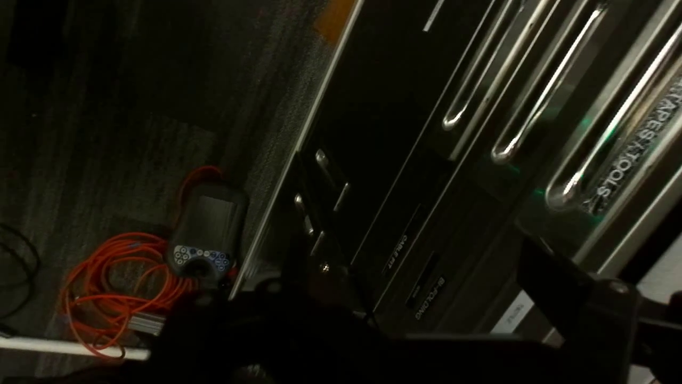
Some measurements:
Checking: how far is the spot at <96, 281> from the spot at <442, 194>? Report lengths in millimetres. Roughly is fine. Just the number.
1077
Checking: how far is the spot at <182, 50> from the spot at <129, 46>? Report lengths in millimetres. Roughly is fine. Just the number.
109
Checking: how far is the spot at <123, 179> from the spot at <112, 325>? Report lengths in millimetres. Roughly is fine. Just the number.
443
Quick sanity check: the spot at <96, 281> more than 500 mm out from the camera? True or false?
True
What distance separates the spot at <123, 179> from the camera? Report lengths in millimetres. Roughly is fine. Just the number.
1005
